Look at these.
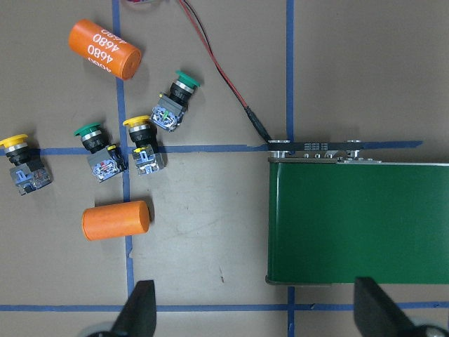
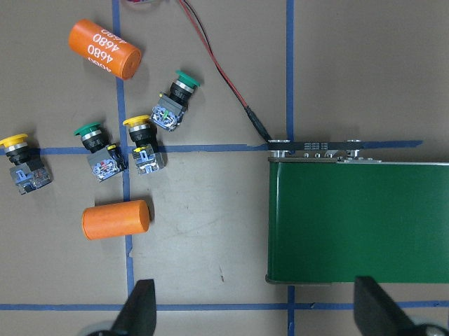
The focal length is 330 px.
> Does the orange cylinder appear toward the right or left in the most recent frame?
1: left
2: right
1
